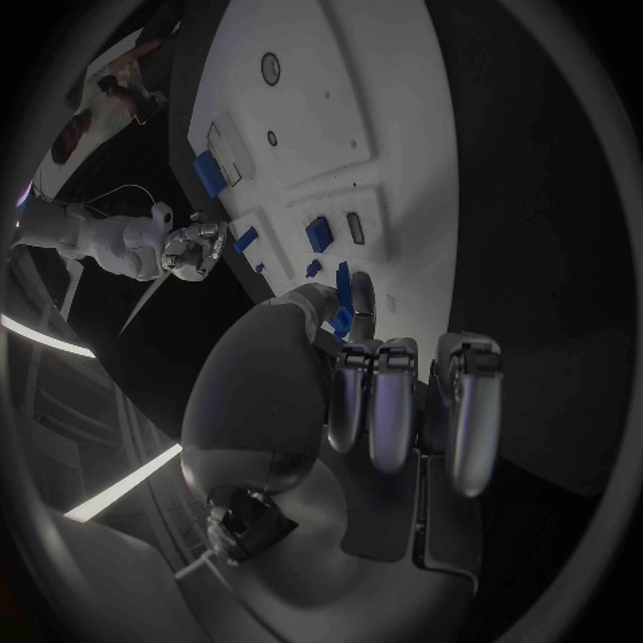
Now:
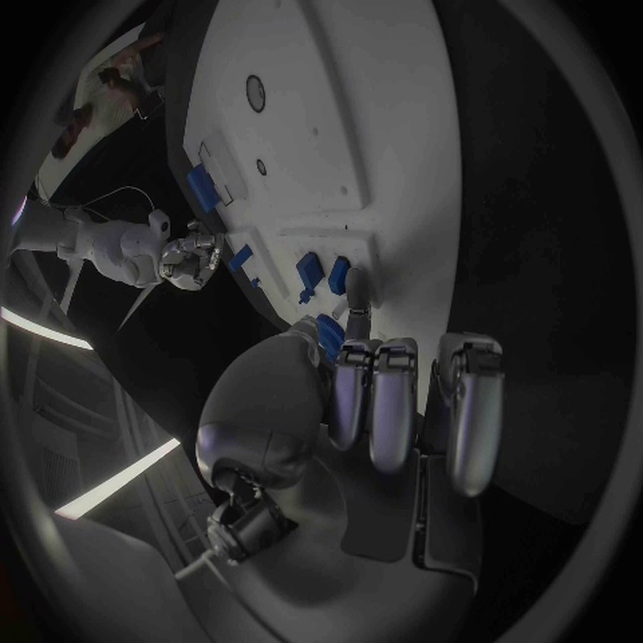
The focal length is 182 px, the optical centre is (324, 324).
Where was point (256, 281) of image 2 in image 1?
[260, 267]
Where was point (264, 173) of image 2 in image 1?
[275, 143]
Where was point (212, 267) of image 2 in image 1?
[215, 256]
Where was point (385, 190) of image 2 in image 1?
[390, 142]
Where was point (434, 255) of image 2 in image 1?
[438, 195]
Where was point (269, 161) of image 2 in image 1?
[280, 131]
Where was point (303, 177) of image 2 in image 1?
[314, 139]
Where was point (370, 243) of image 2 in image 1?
[378, 193]
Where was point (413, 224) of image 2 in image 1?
[417, 169]
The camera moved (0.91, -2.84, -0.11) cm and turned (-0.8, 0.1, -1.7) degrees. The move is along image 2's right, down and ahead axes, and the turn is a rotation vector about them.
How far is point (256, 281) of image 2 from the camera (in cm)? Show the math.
In image 1: (260, 267)
Lens distortion: too large to triangulate
Estimated depth ≈ 30.2 cm
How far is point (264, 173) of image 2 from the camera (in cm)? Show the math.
In image 1: (275, 143)
Lens distortion: too large to triangulate
Estimated depth ≈ 12.0 cm
